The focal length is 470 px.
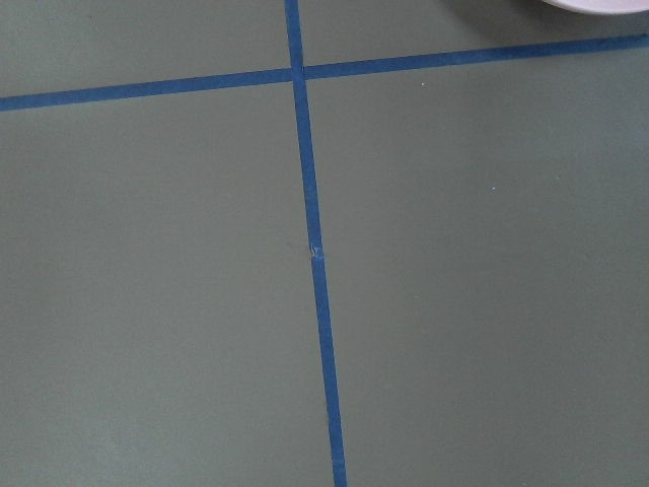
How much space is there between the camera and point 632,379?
37.0 cm

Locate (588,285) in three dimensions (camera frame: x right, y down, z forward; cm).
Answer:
(20.5, 3.1, 36.6)

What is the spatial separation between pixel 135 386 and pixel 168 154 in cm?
18.1

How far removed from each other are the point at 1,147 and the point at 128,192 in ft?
0.333

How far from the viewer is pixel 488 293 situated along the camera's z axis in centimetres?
36.6

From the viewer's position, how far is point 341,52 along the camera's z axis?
1.163 feet

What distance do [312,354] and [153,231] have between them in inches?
6.08

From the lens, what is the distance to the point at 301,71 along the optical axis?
0.355 m

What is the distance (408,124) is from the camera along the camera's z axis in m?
0.358

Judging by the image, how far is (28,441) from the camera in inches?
14.50

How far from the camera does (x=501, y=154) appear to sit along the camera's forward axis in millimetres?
360

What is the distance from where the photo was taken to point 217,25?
13.89 inches

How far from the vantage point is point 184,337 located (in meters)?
0.365

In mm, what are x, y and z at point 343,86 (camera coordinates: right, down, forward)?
(14, -120, 356)

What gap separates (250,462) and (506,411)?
0.672ft

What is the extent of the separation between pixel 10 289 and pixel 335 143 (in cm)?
27.3

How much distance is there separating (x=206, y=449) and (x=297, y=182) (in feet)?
0.725

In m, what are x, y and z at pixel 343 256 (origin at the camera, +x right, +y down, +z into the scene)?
(0.014, 0.008, 0.363)
